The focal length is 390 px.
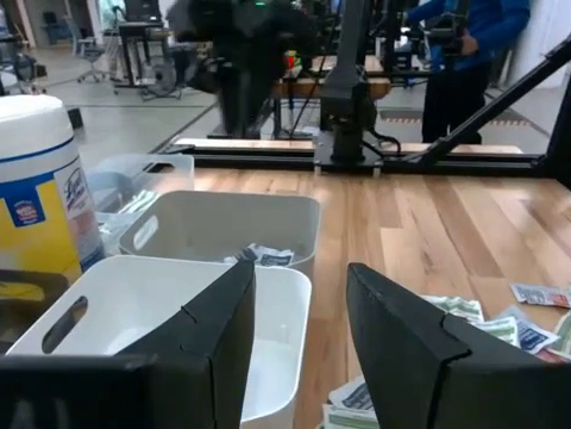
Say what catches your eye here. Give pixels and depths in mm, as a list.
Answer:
- white tray [142, 305]: 358 mm

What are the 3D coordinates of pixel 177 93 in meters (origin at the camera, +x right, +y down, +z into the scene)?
(-1.530, -1.712, 5.418)

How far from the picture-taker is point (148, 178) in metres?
0.60

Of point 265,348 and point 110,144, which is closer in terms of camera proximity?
point 265,348

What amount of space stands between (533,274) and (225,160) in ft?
1.76

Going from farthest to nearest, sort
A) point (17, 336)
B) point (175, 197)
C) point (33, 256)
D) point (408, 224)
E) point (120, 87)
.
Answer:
point (120, 87)
point (408, 224)
point (175, 197)
point (17, 336)
point (33, 256)

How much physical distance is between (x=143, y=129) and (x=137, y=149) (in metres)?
0.68

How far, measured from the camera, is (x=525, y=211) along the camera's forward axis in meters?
0.58

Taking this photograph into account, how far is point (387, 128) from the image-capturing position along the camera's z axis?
3526 millimetres

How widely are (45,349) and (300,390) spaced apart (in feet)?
0.65

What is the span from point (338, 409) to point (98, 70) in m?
6.65

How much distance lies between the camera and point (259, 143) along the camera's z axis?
33.97 inches

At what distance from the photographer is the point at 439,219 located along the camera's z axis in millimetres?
559

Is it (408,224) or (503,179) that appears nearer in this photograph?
(408,224)

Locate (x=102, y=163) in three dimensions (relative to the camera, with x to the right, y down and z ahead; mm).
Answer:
(-296, -82, 612)

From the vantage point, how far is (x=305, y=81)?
163.4 centimetres

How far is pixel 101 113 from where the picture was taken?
183.40 inches

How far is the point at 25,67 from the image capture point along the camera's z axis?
4.90 metres
